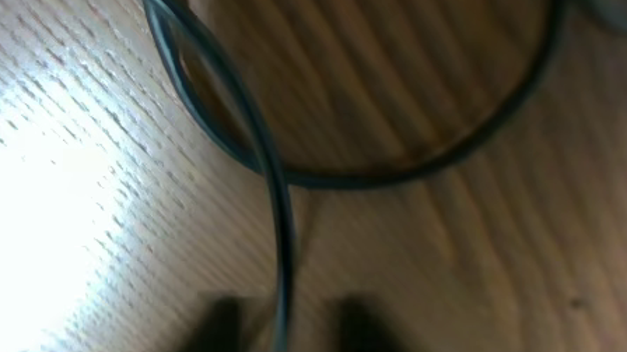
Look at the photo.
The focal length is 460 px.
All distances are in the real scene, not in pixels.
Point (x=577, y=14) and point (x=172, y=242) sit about 13.8 centimetres from each other.
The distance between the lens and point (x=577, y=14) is 13.5 centimetres.
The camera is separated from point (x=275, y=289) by 15.2 centimetres.
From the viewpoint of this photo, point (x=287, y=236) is 14.4 centimetres away.
